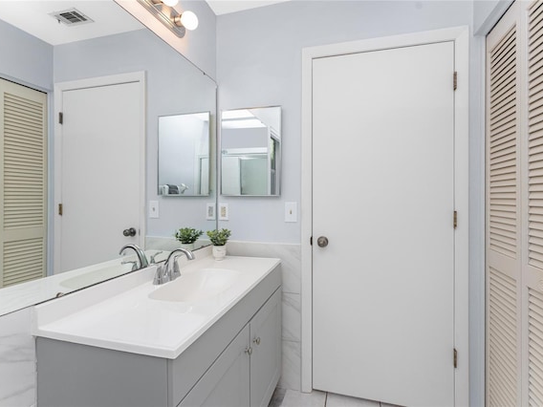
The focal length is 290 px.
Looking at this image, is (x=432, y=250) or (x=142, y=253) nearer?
(x=142, y=253)

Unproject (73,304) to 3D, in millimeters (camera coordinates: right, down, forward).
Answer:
(-669, 340, 1002)

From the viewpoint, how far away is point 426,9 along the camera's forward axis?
5.32 ft

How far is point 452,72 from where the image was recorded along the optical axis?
1.58 m

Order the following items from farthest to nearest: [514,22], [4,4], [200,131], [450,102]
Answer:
[200,131], [450,102], [514,22], [4,4]

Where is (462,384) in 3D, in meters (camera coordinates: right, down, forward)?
(1.04, 0.99, 1.59)

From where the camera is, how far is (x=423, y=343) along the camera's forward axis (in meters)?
1.64

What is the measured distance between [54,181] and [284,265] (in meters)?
1.28

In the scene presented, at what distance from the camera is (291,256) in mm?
1854

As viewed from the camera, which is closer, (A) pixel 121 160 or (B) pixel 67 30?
(B) pixel 67 30

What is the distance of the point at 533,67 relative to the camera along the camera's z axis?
1.10 m

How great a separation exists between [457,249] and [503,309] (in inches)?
13.6

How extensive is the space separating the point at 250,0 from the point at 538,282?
2.08 m

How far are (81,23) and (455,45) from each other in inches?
69.5

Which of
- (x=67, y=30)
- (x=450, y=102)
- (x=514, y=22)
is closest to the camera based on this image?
(x=67, y=30)

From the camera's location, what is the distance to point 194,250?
70.0 inches

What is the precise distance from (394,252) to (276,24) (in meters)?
1.59

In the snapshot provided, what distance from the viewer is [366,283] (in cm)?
172

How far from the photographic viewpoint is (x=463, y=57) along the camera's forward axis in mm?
1562

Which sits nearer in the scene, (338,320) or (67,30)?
(67,30)

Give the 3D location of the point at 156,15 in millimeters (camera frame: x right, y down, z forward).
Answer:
(-568, -927, 1459)

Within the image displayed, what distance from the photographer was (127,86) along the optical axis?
4.24 ft

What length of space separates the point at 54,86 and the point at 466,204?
1906 mm
